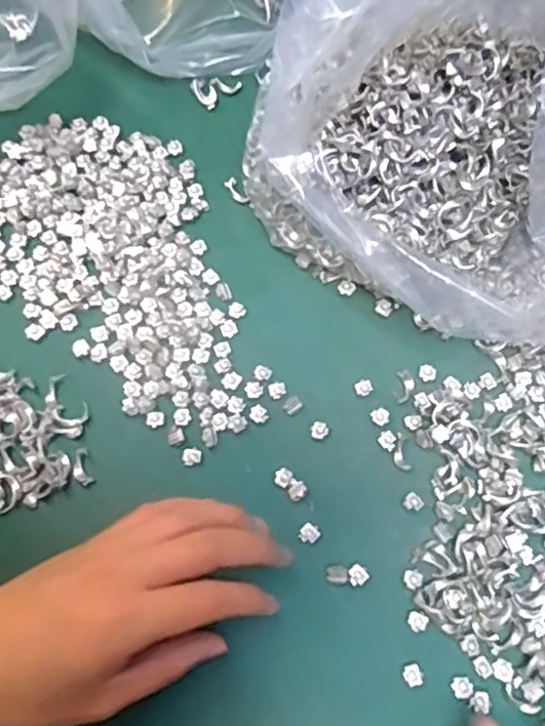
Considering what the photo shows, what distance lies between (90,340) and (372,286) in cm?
16.2

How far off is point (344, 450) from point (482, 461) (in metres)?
0.073

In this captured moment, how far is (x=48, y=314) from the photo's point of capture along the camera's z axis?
38.7cm

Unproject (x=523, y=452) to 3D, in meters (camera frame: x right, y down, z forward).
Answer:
(0.134, 0.047, 0.357)

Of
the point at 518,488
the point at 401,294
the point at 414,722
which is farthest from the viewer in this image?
the point at 401,294

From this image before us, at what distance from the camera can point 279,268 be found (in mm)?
400

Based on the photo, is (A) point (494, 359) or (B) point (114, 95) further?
(B) point (114, 95)

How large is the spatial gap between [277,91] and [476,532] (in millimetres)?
242

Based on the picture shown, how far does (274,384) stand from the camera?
0.373 meters

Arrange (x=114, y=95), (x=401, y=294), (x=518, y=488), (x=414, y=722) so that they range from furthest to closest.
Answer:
(x=114, y=95) > (x=401, y=294) > (x=518, y=488) > (x=414, y=722)

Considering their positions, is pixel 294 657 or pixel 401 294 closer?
pixel 294 657

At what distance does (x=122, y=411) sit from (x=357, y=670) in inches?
6.85

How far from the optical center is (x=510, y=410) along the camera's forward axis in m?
0.367

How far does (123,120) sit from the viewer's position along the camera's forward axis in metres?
0.442

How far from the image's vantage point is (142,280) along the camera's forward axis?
15.37 inches

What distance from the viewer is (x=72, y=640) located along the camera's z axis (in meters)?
0.269

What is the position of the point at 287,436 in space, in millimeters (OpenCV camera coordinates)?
(9, 39, 364)

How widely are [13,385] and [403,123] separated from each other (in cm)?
25.3

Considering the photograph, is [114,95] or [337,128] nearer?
[337,128]

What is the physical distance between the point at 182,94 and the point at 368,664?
0.356m

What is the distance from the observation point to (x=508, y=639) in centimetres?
32.7

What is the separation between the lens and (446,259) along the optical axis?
0.370 m

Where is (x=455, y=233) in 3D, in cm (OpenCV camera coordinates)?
(10.1, -7.1, 36.5)
